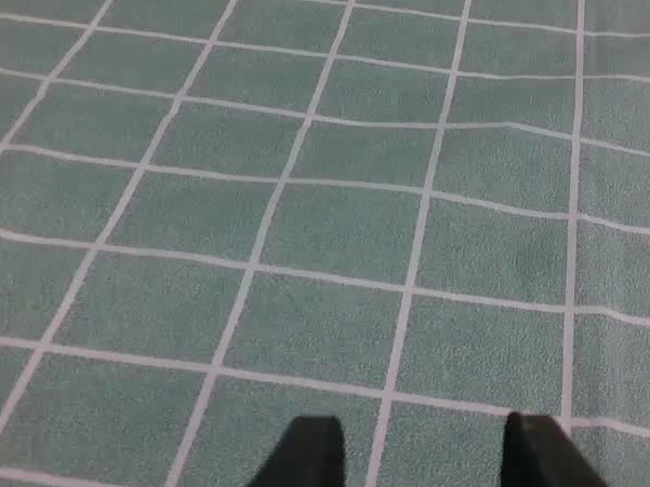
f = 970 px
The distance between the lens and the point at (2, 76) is 36.4 cm.
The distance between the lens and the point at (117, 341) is 27.5 cm.
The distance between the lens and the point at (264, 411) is 25.8 cm.
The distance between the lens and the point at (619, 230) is 30.7 cm.
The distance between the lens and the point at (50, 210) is 31.3 cm.
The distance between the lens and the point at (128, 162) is 33.0 cm.
